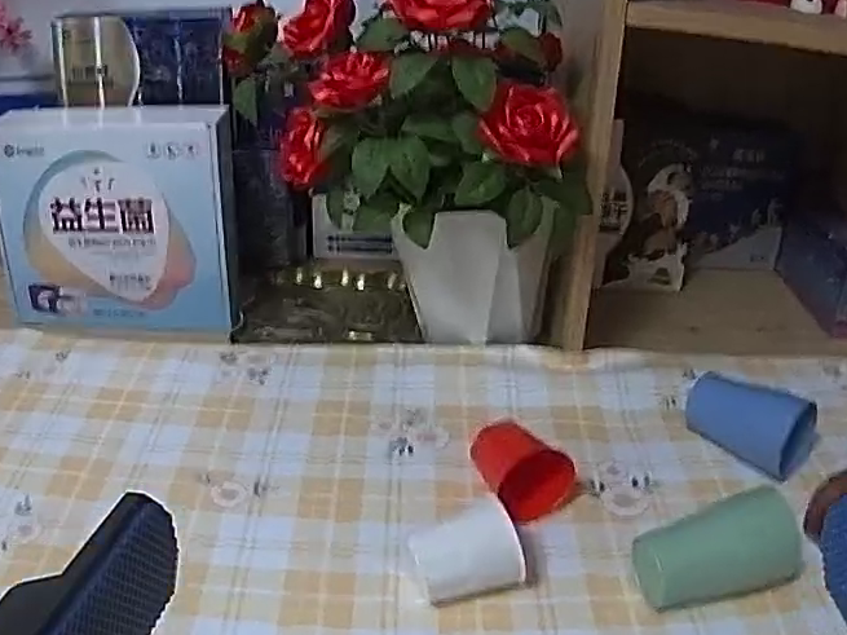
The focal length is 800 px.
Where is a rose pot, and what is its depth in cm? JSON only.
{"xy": [472, 285], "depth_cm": 72.2}
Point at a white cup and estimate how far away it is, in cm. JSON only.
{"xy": [472, 552], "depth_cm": 46.9}
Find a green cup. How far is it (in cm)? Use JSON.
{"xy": [739, 547], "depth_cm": 47.4}
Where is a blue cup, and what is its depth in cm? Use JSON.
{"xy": [767, 424], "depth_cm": 60.0}
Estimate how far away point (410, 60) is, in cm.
57.4
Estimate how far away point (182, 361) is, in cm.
70.8
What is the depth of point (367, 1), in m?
0.656
